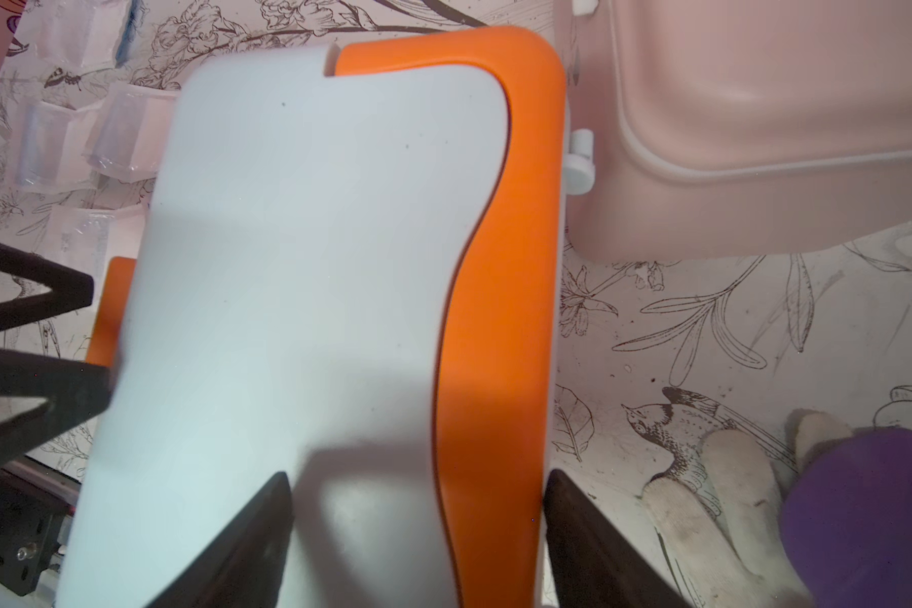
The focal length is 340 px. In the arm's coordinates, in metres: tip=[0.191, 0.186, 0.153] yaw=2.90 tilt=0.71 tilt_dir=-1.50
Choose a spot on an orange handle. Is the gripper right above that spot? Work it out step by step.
Orange handle: pixel (497, 263)
Spot straight below the gripper: (418, 493)
Error right in the picture ~ 0.024 m
Error up in the picture ~ 0.058 m
Picture right, in the arm's axes = (cos(yaw), sin(yaw)) = (cos(2.90), sin(2.90)) = (-0.971, 0.239)
Picture up, in the arm's axes = (-sin(yaw), cos(yaw)) = (-0.239, -0.971)
Move = error right * picture right + error up * picture up = 0.024 * (-0.971, 0.239) + 0.058 * (-0.239, -0.971) = (-0.037, -0.051) m
Target = tip + move = (0.191, 0.186) + (-0.037, -0.051) = (0.154, 0.135) m
Distance to move = sqrt((-0.037)**2 + (-0.051)**2) = 0.063 m
Lined up (within 0.02 m)? 0.063 >= 0.02, so no
